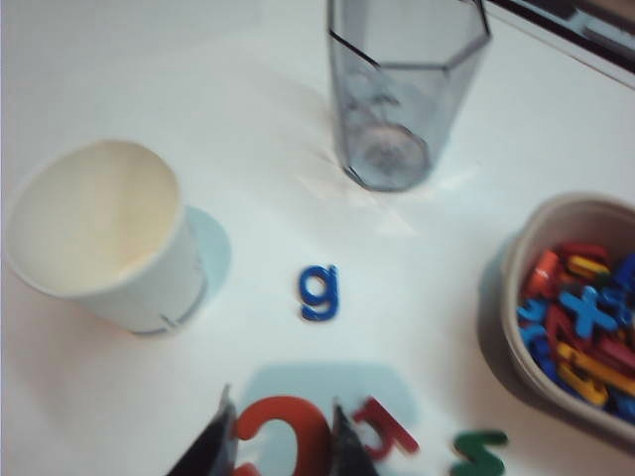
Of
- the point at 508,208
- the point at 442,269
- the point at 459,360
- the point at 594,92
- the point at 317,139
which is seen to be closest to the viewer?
the point at 459,360

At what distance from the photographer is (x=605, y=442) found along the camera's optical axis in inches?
8.63

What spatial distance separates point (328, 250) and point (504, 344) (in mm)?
110

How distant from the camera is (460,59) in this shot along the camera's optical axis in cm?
20.2

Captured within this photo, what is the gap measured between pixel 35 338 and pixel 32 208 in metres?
0.090

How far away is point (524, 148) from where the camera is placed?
0.312m

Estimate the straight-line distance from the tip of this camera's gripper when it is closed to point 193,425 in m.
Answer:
0.149

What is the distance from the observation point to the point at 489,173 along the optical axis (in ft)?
0.990

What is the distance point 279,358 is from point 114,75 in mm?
257

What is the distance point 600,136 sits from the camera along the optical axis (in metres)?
0.317

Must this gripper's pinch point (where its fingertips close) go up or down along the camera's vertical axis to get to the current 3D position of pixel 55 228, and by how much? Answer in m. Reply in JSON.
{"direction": "up", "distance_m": 0.041}

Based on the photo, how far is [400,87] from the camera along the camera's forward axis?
211 millimetres

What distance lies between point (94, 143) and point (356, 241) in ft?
0.489

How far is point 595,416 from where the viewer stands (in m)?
0.180

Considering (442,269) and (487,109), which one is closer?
(442,269)

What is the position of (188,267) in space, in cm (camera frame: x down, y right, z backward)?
(1.4, -6.3, -21.1)

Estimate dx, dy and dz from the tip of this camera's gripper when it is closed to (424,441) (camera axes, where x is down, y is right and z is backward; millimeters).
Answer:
(62, 58, -124)

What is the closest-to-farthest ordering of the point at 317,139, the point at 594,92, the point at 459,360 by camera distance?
the point at 459,360 < the point at 317,139 < the point at 594,92

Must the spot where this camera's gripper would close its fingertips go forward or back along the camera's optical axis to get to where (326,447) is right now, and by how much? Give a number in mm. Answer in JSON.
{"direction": "back", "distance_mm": 19}

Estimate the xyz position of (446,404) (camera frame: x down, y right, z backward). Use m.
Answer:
(0.084, 0.062, -0.228)

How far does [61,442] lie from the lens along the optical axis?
0.219 metres

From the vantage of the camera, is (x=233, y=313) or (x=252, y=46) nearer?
(x=233, y=313)

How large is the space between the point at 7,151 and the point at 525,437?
1.192 ft

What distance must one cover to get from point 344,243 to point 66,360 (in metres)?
0.164

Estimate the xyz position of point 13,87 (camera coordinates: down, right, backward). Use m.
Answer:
(-0.113, -0.235, -0.342)

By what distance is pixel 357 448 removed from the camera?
83 millimetres
